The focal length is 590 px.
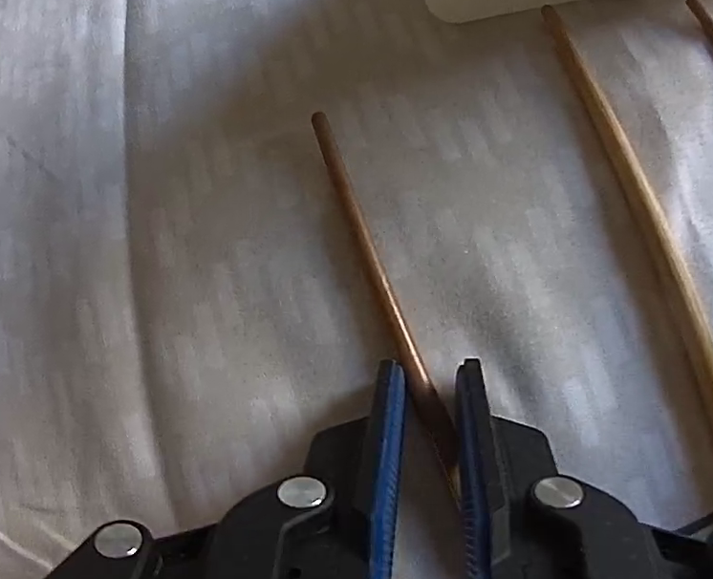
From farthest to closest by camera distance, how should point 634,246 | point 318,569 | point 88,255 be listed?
1. point 88,255
2. point 634,246
3. point 318,569

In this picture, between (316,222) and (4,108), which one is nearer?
(316,222)

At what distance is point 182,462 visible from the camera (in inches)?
5.32

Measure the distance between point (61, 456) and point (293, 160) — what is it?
101 millimetres

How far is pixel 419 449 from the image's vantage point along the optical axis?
128 millimetres

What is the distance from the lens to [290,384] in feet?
0.445

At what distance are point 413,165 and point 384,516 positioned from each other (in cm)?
8.8

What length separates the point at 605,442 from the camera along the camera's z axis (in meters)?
0.122

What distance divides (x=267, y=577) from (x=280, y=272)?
0.085 m

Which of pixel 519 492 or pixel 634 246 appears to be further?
pixel 634 246

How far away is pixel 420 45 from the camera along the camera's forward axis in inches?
5.91

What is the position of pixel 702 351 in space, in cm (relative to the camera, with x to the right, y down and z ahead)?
(8.0, 1.6, 11.9)

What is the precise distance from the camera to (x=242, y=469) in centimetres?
13.3

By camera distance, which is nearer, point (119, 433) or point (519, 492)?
point (519, 492)

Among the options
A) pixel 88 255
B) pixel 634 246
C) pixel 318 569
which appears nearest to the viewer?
pixel 318 569

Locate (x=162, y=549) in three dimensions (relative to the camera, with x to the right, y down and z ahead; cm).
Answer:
(-2.9, 3.8, 7.7)

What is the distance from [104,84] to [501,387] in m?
0.145

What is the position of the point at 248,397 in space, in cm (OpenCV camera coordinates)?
(-2.6, 2.6, 13.6)

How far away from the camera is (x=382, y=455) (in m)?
0.095

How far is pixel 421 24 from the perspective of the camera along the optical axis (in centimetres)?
15.1

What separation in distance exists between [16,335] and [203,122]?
0.082 m

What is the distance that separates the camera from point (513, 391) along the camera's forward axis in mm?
128

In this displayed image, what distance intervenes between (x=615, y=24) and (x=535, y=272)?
3.08 inches
